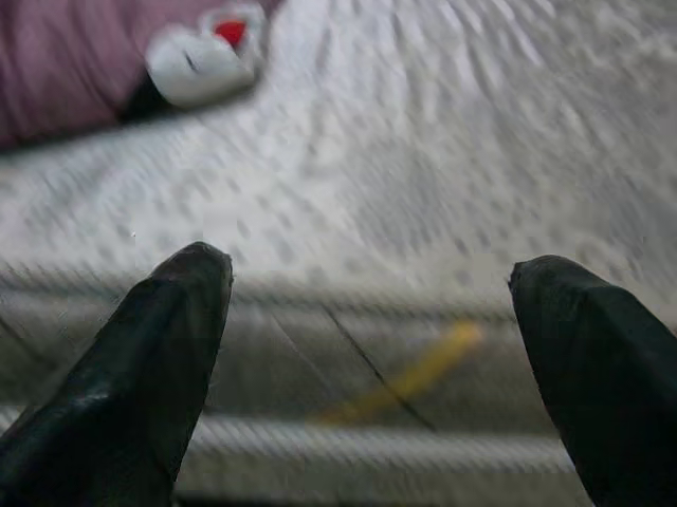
<question>Give a pixel on a grey mattress, and its distance along the optical axis in centimetres.</question>
<answer>x=445, y=158, 28.3 centimetres</answer>
<question>Find a mauve blanket and give the pixel.</question>
<answer>x=75, y=64</answer>
